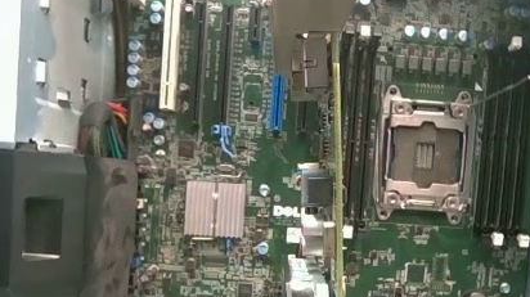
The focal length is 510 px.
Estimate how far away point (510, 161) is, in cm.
39.2
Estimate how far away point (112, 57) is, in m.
0.370
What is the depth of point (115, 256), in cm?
32.6
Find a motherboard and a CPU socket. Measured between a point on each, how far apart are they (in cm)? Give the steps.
Motherboard: at (444, 57), depth ≈ 38.7 cm
CPU socket: at (423, 149), depth ≈ 38.9 cm
Difference across the image ≈ 7.3 cm
Depth difference = 38.9 - 38.7 = 0.2 cm
Distance = √(difference across the image² + depth difference²) = √(7.3² + 0.2²) = 7.3 cm
